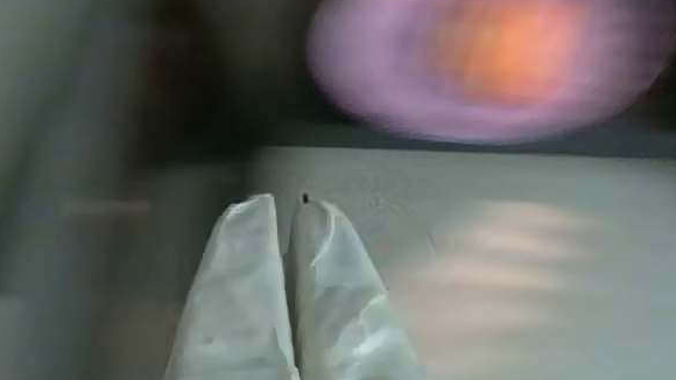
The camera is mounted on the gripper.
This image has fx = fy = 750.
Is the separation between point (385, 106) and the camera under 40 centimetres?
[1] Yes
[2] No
[2]
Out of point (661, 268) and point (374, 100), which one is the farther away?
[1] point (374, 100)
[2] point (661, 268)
[1]
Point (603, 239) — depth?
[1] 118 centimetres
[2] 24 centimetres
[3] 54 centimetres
[3]
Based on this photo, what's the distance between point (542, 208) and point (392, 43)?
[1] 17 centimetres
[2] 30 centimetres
[1]
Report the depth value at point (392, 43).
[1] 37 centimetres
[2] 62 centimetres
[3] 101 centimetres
[2]
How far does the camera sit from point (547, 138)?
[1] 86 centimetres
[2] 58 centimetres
[2]
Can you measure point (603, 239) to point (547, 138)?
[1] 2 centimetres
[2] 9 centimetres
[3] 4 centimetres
[2]
